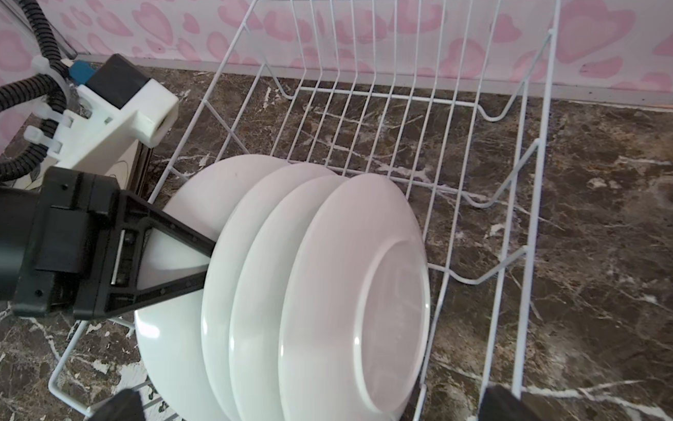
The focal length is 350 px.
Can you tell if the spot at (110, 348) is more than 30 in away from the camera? No.
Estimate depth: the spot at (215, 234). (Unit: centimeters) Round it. 22 cm.
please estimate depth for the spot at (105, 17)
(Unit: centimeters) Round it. 58 cm.
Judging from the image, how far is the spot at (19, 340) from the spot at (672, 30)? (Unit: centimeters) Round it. 82 cm.
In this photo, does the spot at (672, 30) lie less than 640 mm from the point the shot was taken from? Yes.
